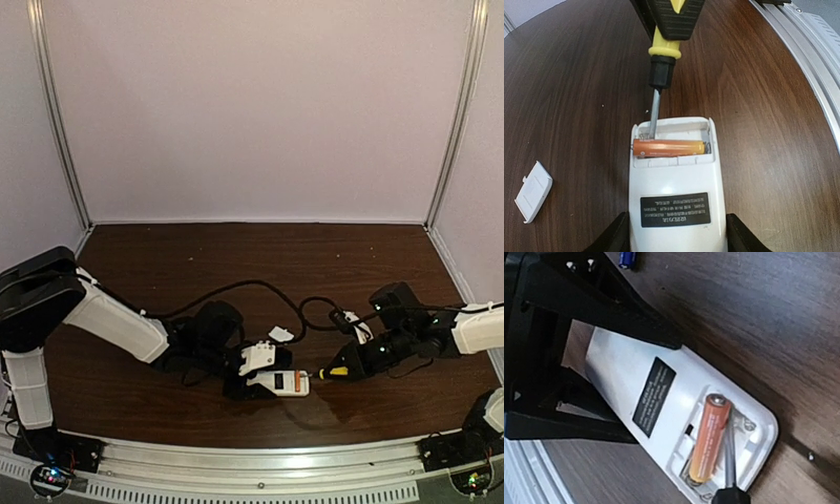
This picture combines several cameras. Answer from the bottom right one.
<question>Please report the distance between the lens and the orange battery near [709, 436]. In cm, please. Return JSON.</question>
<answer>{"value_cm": 13.9}</answer>
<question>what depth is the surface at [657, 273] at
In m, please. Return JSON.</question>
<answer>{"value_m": 0.199}</answer>
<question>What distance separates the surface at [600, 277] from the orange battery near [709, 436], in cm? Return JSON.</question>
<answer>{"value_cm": 10.3}</answer>
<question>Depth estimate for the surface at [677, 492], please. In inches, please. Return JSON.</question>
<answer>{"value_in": 6.9}</answer>
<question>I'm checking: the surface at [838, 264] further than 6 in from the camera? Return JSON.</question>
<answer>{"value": false}</answer>
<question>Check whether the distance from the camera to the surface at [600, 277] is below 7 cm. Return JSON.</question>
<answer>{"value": false}</answer>
